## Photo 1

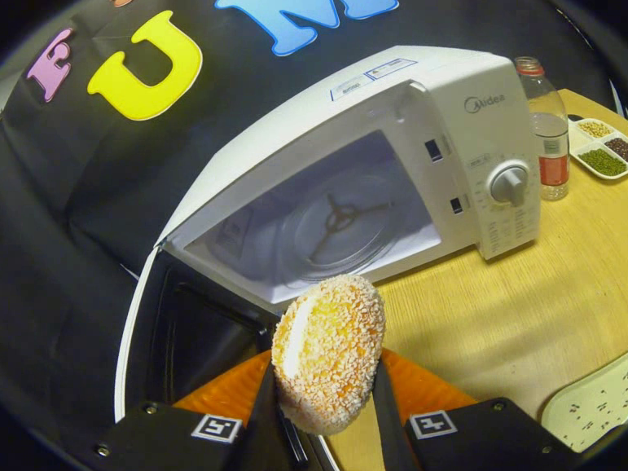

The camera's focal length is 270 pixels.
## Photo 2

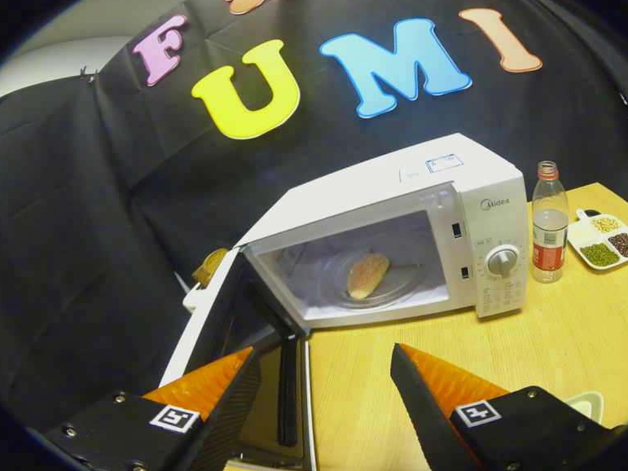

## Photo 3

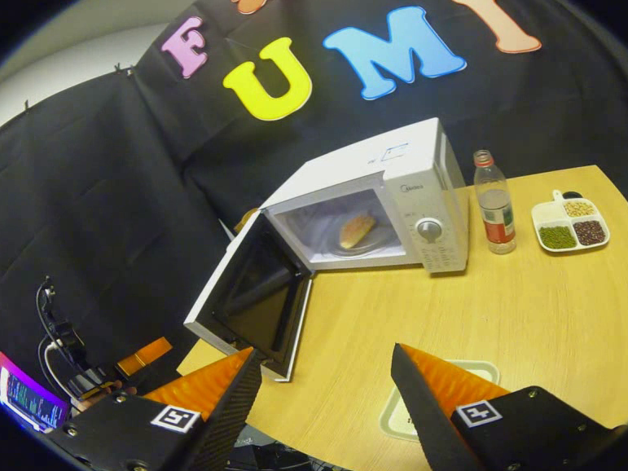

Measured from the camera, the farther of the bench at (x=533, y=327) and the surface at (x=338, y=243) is the surface at (x=338, y=243).
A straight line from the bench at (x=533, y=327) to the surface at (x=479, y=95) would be 653 mm long.
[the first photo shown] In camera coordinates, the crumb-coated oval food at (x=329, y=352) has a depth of 108 mm.
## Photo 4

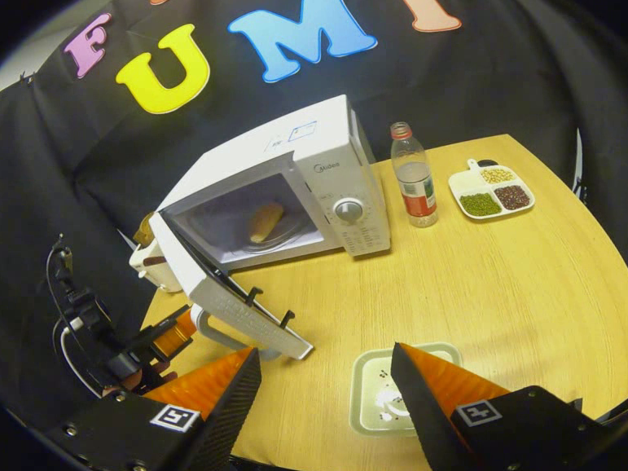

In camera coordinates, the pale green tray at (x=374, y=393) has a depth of 285 mm.
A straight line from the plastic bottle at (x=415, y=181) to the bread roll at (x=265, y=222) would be 338 mm long.
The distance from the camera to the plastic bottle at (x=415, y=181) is 391 mm.
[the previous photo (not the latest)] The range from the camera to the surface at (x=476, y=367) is 264 mm.
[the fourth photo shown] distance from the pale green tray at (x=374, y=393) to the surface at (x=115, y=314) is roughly 1153 mm
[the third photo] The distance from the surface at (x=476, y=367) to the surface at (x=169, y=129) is 1425 mm.
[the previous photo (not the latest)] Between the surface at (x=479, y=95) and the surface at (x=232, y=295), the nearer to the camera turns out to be the surface at (x=232, y=295).
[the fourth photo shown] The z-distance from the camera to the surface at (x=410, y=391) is 102 mm.
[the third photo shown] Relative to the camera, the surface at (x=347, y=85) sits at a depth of 676 mm.
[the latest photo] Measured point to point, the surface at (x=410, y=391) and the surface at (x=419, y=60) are 789 mm apart.
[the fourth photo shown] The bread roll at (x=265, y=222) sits 582 mm from the camera.
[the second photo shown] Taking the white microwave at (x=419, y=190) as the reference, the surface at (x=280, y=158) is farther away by 442 mm.
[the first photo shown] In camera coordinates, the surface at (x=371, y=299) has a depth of 128 mm.
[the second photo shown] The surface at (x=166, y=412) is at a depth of 60 mm.
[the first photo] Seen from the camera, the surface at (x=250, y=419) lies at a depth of 70 mm.
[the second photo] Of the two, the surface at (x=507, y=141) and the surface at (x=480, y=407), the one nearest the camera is the surface at (x=480, y=407).
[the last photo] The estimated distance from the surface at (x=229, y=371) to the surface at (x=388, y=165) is 685 mm.
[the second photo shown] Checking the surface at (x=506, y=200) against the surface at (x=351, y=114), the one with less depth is the surface at (x=506, y=200).
